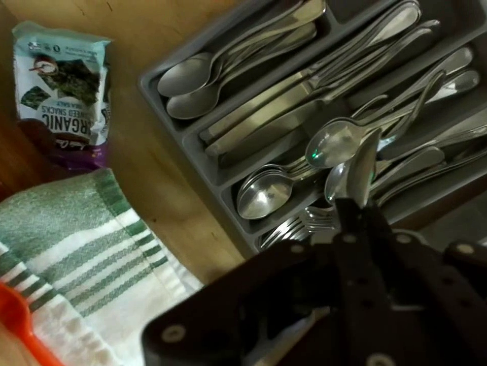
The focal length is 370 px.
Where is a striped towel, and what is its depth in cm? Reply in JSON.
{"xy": [62, 242], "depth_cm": 28.0}
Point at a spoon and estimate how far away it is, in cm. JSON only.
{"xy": [4, 303], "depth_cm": 27.1}
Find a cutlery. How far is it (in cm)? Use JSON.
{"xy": [391, 21], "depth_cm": 34.3}
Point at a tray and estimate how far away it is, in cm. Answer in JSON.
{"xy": [468, 24], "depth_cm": 33.8}
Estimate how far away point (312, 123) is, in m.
0.388
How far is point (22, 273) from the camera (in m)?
0.269
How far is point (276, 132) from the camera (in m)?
0.393
